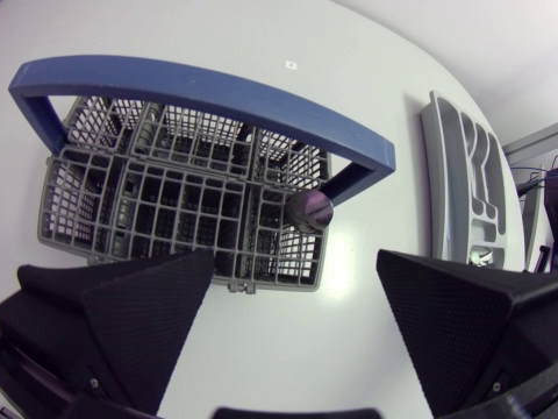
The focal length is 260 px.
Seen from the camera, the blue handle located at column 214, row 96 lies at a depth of 8.7 centimetres.
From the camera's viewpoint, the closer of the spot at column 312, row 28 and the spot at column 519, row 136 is the spot at column 312, row 28.
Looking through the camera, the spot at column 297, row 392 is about 28.1 centimetres away.
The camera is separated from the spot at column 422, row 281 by 7.1 centimetres.
